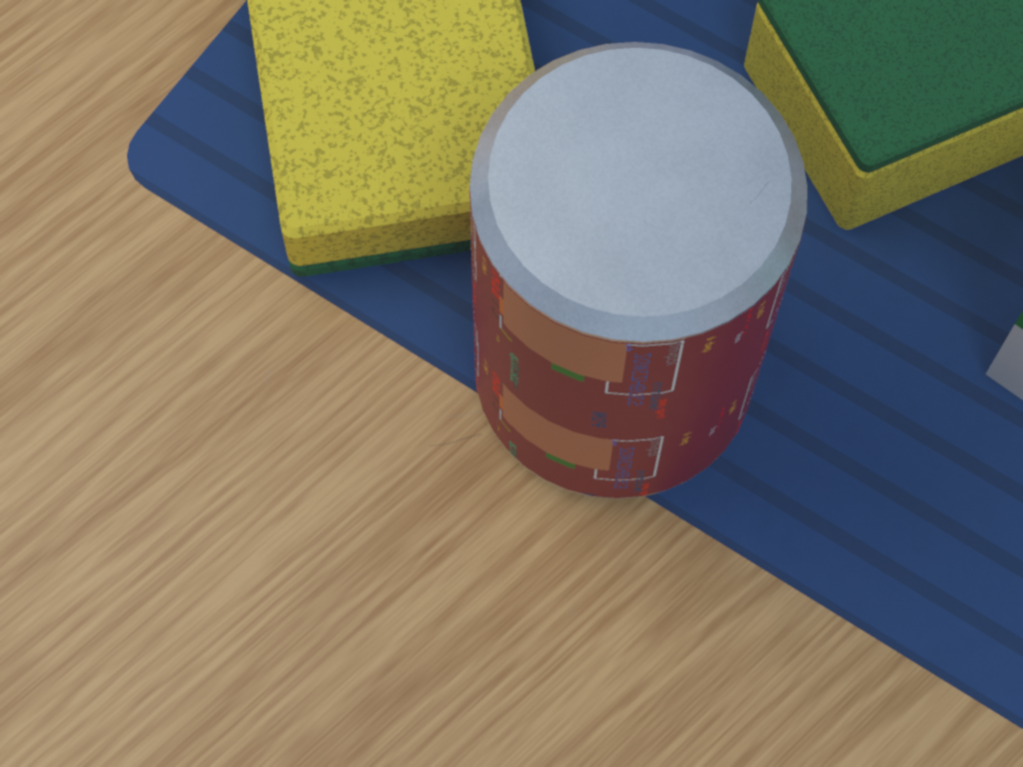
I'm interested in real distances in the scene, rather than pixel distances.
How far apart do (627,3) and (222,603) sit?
210 mm

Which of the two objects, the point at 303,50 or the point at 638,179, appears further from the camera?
the point at 303,50

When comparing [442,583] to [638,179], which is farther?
[442,583]

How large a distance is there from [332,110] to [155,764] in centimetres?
17.7

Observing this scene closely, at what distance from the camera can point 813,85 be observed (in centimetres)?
52.6

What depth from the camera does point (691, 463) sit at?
19.96 inches

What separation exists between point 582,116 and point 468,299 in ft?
0.372

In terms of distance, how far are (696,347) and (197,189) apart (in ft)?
0.605

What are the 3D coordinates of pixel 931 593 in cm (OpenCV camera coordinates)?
(10.8, 5.4, 51.3)

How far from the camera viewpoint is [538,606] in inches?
20.11

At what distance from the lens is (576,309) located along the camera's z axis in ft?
1.387

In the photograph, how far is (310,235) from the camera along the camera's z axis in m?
0.523

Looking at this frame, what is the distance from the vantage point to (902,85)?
1.719 ft

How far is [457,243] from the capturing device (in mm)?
544

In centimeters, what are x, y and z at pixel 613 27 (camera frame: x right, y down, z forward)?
(3.0, -10.3, 57.7)

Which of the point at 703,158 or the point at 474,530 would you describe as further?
the point at 474,530

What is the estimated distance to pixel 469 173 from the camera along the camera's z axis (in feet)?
1.734
